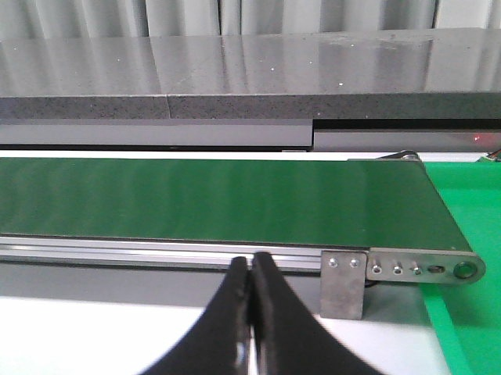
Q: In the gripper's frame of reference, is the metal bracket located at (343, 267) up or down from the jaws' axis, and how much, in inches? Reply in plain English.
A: The up/down move of the end effector in its own frame that lines it up with the metal bracket located at (343, 267) is 3.5 inches down.
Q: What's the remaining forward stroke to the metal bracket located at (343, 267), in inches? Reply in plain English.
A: The forward distance from the fingertips along the gripper's axis to the metal bracket located at (343, 267) is 5.7 inches.
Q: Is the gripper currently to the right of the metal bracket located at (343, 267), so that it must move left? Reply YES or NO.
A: NO
